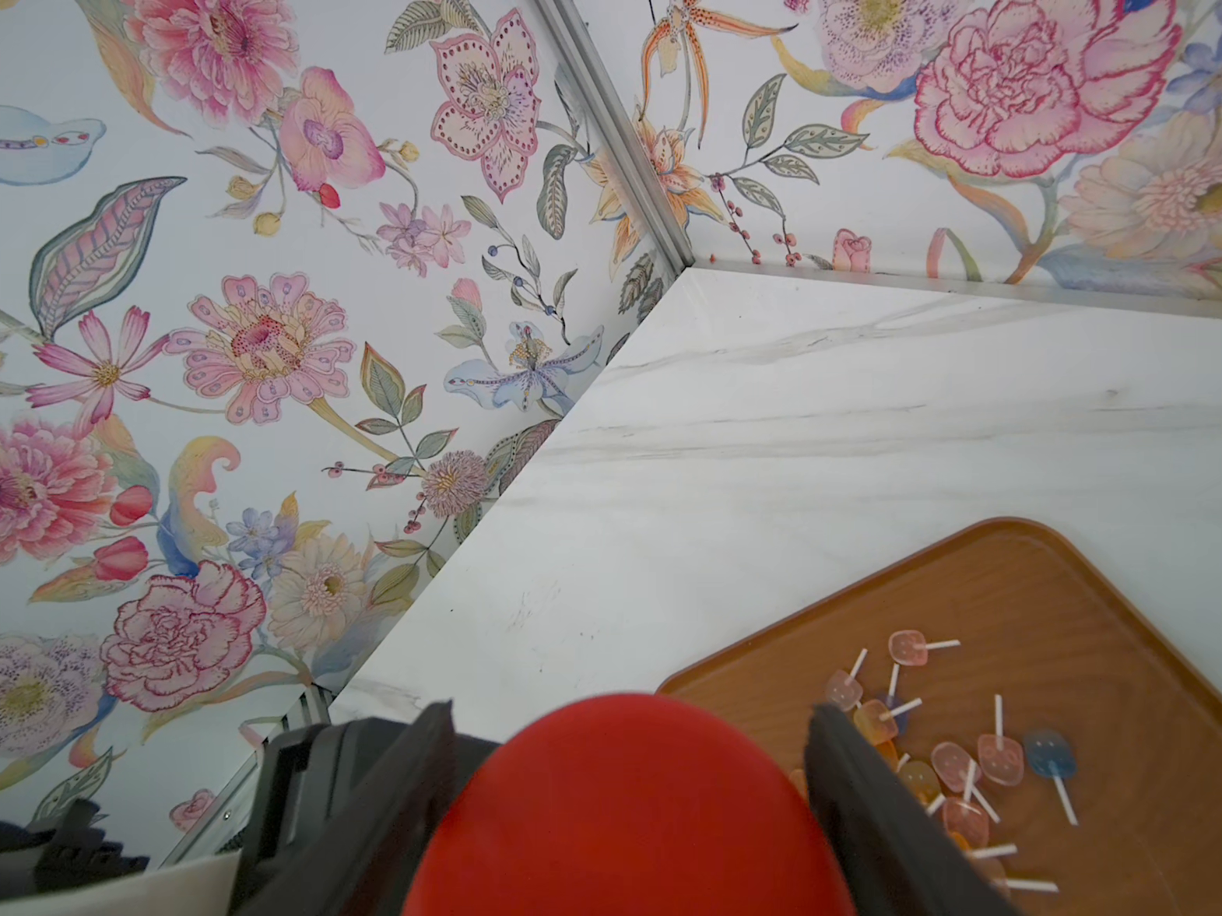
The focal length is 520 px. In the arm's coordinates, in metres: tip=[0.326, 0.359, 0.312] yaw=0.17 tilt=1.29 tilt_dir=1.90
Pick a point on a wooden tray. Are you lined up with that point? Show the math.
Wooden tray: pixel (1132, 670)
Going straight down, the gripper lands at: (634, 745)
Error right in the image ~ 0.152 m
Error up in the image ~ 0.092 m
Image right, in the arm's axes = (cos(yaw), sin(yaw)) = (cos(0.17), sin(0.17)) = (0.986, 0.169)
Image up, in the arm's axes = (-sin(yaw), cos(yaw)) = (-0.169, 0.986)
Move = error right * image right + error up * image up = 0.152 * (0.986, 0.169) + 0.092 * (-0.169, 0.986) = (0.134, 0.116) m
New position = tip + move = (0.326, 0.359) + (0.134, 0.116) = (0.460, 0.475) m
Length of the move = sqrt(0.134**2 + 0.116**2) = 0.177 m
Lined up (within 0.02 m)? 0.177 >= 0.02, so no
